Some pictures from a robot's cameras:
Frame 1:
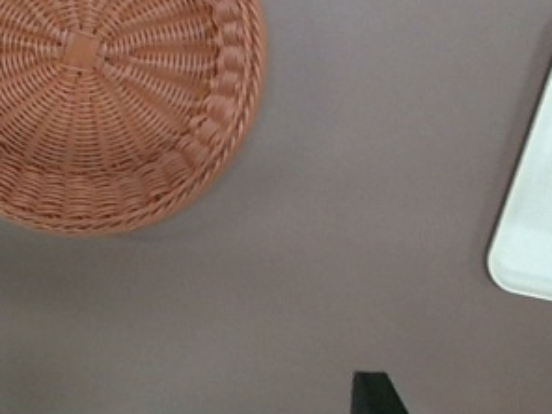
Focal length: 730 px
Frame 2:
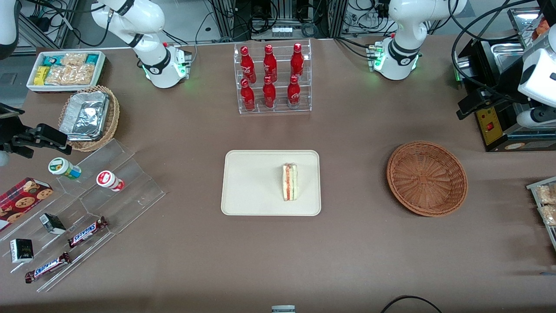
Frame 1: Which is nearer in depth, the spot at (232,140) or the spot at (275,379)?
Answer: It's the spot at (232,140).
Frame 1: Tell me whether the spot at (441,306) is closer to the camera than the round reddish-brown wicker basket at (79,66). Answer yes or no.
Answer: no
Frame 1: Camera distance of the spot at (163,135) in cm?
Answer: Around 60.9cm.
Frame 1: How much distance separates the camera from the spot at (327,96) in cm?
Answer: About 63.2cm.
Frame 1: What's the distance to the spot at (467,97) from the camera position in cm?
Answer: Approximately 64.9cm.
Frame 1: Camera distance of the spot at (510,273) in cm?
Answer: 70.1cm, roughly.
